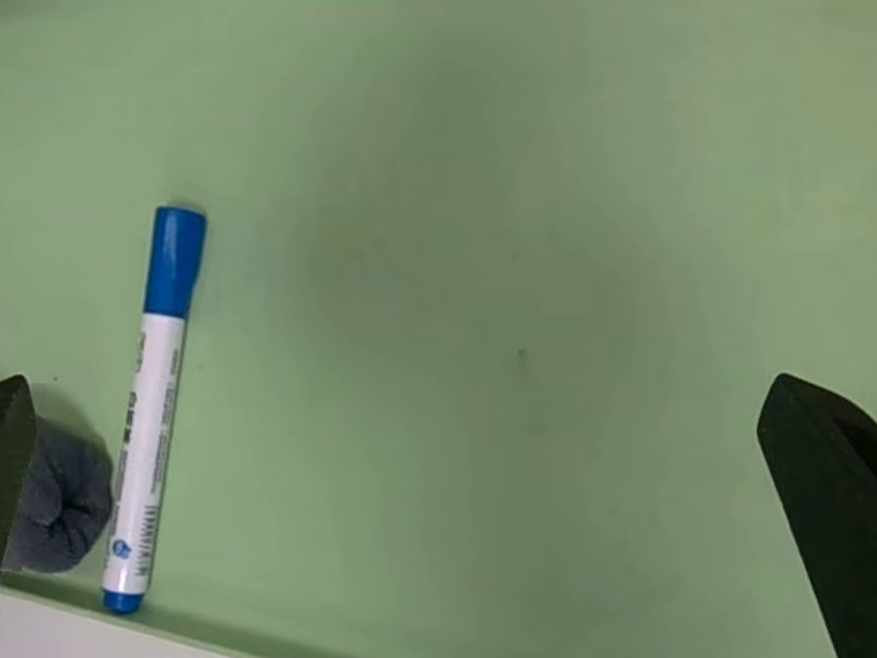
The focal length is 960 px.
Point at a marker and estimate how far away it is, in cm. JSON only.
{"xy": [177, 223], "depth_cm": 33.8}
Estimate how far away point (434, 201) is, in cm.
31.7
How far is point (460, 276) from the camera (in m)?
0.31
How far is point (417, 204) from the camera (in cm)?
31.8
